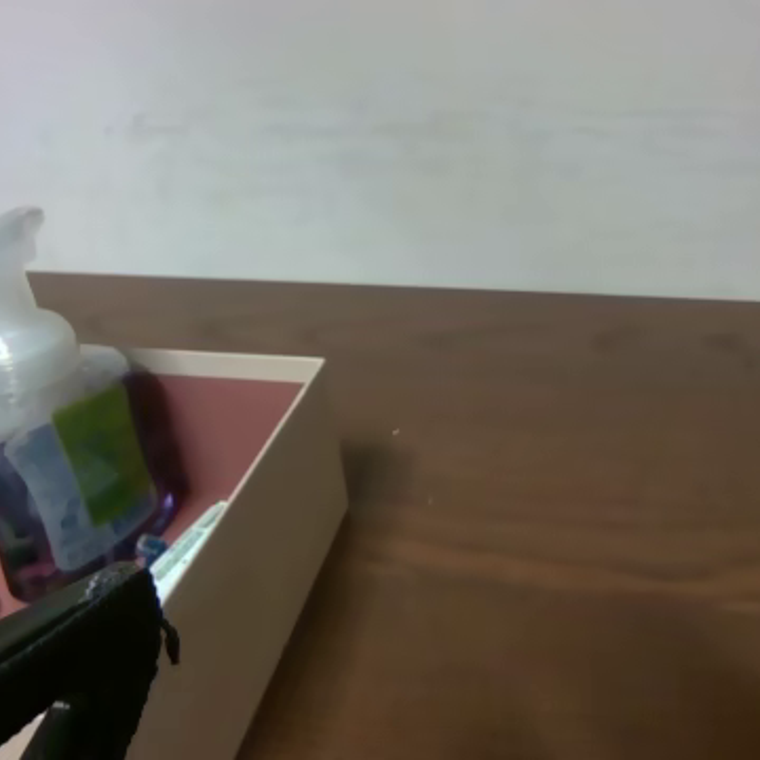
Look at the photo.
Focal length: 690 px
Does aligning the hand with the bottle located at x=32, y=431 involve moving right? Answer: Nope
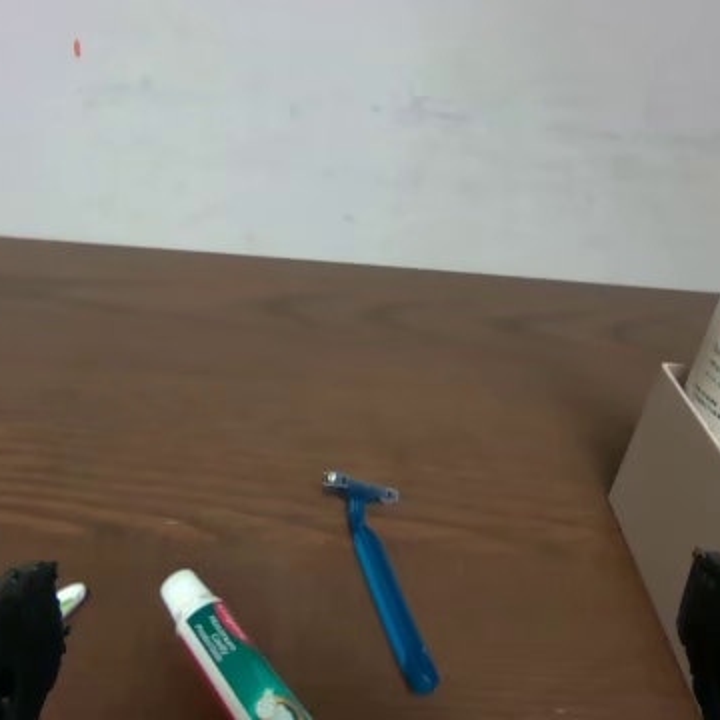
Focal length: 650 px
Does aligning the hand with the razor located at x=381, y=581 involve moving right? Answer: Yep
